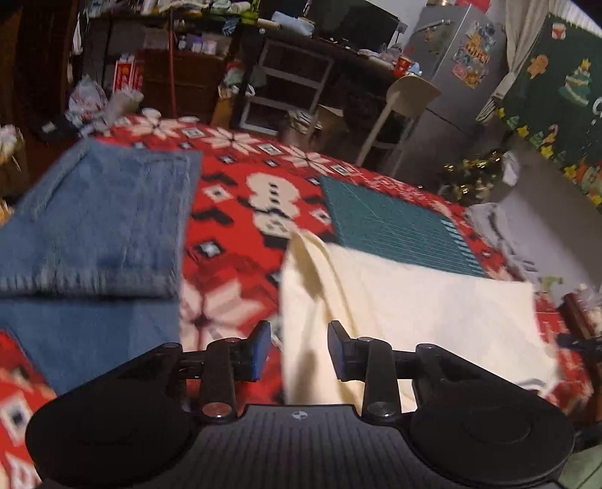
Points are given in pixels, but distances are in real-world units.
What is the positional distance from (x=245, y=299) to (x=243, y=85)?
1414 millimetres

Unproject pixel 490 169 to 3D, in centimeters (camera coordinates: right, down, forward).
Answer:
(110.8, -54.5, 129.9)

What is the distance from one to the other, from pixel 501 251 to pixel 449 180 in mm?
1208

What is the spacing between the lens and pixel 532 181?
3.559 ft

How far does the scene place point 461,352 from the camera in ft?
0.76

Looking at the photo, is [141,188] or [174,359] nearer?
[174,359]

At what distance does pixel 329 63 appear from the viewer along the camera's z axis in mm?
1418

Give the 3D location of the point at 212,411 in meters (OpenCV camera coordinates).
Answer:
(-0.022, 0.037, 0.061)

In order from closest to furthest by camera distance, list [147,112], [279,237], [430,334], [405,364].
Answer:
[405,364] < [430,334] < [279,237] < [147,112]

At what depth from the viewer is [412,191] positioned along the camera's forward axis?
1.749 ft

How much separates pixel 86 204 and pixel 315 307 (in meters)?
0.21

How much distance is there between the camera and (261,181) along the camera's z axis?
34.2 centimetres

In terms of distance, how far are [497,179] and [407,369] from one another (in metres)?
1.73

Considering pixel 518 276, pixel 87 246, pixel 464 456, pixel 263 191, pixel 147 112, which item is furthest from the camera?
pixel 147 112

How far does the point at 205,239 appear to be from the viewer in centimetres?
24.1

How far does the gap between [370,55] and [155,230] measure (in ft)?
5.75

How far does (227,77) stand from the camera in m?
1.31

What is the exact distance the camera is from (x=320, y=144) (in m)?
1.53

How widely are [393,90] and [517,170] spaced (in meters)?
0.92

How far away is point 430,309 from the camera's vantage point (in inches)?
10.41

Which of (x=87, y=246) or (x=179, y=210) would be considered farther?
(x=179, y=210)

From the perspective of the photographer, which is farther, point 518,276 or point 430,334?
point 518,276

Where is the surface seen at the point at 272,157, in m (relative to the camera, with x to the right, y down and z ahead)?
(-0.043, -0.158, 0.401)
